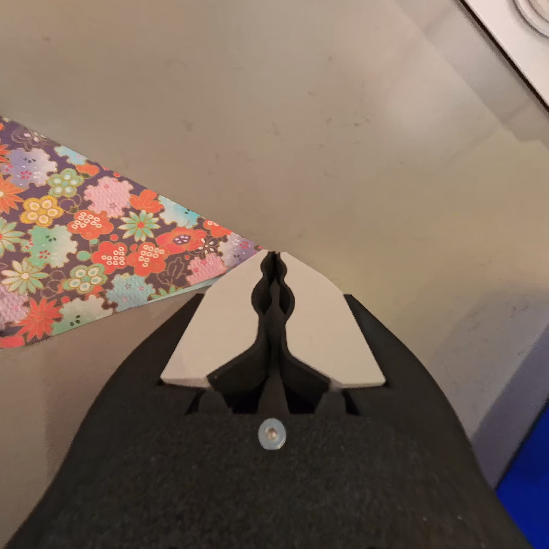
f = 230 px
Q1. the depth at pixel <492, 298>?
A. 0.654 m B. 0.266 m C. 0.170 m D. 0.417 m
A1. C

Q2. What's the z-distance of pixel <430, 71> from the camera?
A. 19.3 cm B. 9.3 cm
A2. A

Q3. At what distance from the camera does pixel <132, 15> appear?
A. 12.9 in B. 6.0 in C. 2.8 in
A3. B

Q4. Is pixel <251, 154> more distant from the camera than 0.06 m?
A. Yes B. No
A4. A

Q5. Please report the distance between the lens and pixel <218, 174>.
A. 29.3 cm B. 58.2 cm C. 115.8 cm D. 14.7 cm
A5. D

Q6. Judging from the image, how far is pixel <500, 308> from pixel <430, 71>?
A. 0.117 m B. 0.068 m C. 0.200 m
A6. C

